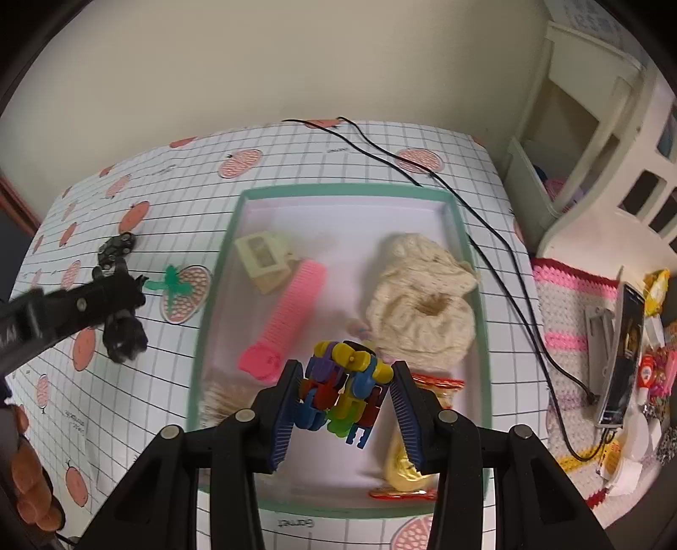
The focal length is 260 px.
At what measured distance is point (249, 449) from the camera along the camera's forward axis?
67 mm

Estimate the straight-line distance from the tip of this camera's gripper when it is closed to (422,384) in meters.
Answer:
0.088

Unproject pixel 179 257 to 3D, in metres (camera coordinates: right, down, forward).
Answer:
(-0.194, -0.047, 0.264)

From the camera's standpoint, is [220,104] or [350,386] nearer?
[350,386]

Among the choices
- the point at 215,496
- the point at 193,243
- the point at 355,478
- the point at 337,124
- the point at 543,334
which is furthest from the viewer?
the point at 337,124

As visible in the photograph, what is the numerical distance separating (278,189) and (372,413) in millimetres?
243

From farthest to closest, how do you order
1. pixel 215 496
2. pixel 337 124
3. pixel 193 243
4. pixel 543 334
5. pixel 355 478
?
1. pixel 337 124
2. pixel 193 243
3. pixel 543 334
4. pixel 355 478
5. pixel 215 496

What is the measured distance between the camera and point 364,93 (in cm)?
35.6

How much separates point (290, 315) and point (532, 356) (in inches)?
9.08

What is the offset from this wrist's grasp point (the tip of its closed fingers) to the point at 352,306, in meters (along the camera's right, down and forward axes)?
(0.007, -0.029, 0.099)

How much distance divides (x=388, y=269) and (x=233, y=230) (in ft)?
0.532

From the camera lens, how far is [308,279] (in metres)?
0.213

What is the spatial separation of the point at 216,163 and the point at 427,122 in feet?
1.247

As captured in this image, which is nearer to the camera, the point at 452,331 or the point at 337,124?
the point at 452,331

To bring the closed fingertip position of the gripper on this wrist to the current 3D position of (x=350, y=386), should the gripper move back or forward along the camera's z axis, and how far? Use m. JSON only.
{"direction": "back", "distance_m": 0.030}

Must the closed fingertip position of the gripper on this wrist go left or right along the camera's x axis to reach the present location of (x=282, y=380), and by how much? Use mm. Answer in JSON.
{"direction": "left", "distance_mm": 25}

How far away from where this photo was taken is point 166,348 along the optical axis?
0.715ft

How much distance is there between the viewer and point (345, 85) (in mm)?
343

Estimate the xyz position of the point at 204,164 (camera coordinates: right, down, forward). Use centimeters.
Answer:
(-22.7, -21.8, 34.2)

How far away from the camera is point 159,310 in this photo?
0.775ft

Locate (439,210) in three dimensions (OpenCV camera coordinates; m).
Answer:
(0.110, -0.099, 0.270)

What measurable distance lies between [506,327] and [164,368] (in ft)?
1.114

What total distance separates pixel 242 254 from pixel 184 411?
158 mm

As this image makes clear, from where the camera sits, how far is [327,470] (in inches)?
6.74

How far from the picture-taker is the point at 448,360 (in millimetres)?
177

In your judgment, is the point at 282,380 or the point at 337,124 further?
the point at 337,124

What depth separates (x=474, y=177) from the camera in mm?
304
